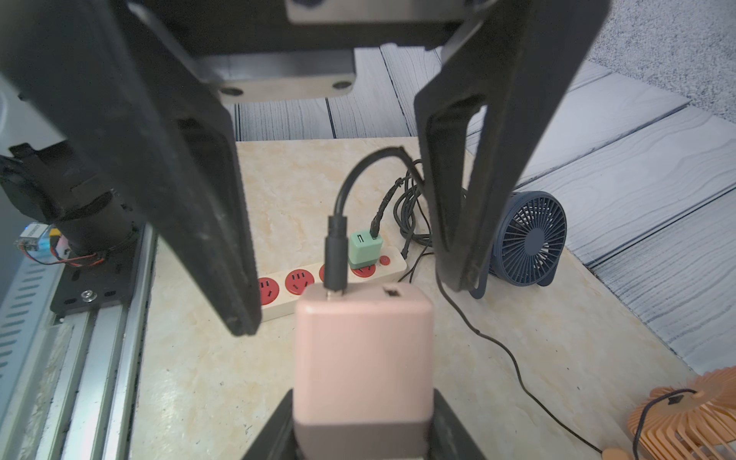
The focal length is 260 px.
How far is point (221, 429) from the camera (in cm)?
24.9
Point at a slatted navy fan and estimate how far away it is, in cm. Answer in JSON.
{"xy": [531, 235], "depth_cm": 34.9}
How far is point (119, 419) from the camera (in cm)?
24.0
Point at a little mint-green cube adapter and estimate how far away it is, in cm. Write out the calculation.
Position in the image: (364, 248)
Edges: (364, 267), (366, 231)
Apparent span = √((366 - 364)² + (267 - 231)²) = 36 px
True span ≈ 4.8 cm
Depth = focal length · true span / apparent span = 260 · 4.8 / 36 = 34.7 cm
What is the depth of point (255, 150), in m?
0.535
